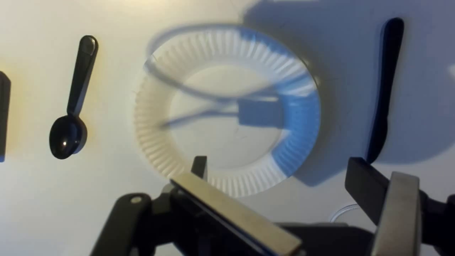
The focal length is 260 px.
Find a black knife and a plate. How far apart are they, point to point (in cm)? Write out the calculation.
Black knife: pixel (394, 28), depth ≈ 27.0 cm
Plate: pixel (228, 104), depth ≈ 31.1 cm
Offset in the image plane ≈ 18.7 cm
Depth offset = 31.1 - 27.0 = 4.1 cm
Distance = √(offset in the image plane² + depth offset²) = √(18.7² + 4.1²) = 19.1 cm
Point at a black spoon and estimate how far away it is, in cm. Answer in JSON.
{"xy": [68, 130], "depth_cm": 31.5}
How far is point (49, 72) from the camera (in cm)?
28.9
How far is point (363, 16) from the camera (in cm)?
26.5
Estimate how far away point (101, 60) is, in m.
0.284
